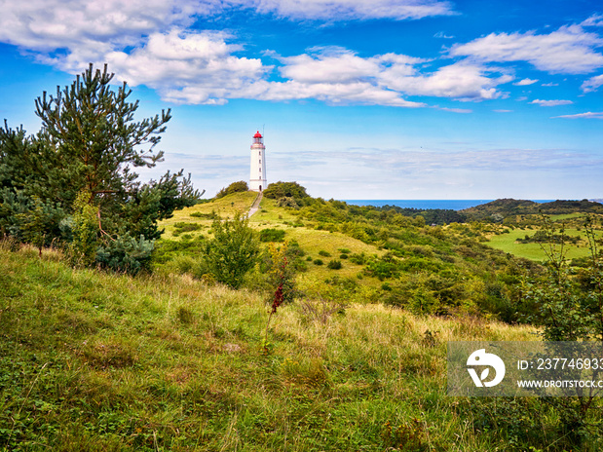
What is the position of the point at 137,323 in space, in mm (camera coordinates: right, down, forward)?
(-2640, 1581, 5672)

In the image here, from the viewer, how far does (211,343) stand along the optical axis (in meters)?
5.32

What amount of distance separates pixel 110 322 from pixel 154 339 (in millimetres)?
876

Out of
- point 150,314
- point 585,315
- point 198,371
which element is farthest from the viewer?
point 150,314

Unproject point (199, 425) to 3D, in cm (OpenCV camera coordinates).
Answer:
(-96, 187, 331)

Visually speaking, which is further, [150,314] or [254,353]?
[150,314]

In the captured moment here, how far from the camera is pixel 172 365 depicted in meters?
4.40

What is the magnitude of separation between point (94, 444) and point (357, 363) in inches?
138

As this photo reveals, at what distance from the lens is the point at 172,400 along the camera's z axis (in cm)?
368

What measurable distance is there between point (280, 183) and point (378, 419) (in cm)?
7014

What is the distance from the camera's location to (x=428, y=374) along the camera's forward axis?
4968mm

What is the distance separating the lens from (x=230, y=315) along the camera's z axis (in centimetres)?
702

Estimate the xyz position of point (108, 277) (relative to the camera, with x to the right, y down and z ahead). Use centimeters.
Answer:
(-446, 119, 812)

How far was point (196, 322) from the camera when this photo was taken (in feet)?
20.0

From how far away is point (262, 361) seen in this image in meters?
5.00

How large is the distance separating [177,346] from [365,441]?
9.46ft

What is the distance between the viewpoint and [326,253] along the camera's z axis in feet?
113

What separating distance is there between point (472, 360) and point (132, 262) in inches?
343

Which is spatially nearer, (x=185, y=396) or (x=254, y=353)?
(x=185, y=396)

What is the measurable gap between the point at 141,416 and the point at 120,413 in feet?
0.67

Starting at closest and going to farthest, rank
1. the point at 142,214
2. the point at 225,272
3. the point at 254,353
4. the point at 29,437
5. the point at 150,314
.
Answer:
the point at 29,437, the point at 254,353, the point at 150,314, the point at 142,214, the point at 225,272

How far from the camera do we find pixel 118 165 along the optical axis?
11772 millimetres
